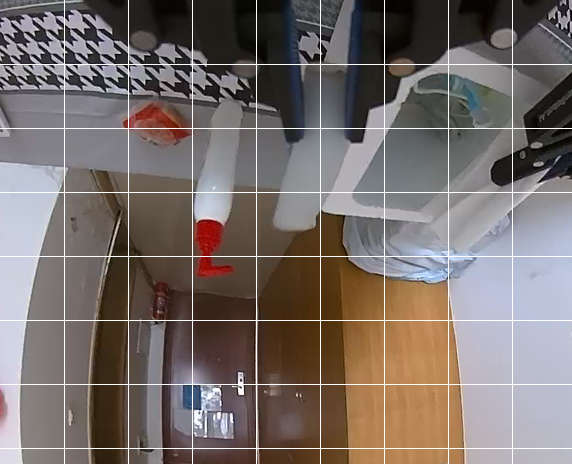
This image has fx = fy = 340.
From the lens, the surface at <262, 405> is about 303.2 centimetres away.
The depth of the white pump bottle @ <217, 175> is 32.4 centimetres.
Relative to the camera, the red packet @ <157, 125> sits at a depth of 37.1 centimetres.
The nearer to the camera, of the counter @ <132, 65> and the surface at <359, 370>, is the counter @ <132, 65>.
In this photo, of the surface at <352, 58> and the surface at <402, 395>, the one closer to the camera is the surface at <352, 58>.
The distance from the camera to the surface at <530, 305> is 101.3 centimetres.
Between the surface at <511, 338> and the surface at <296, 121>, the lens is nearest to the surface at <296, 121>.
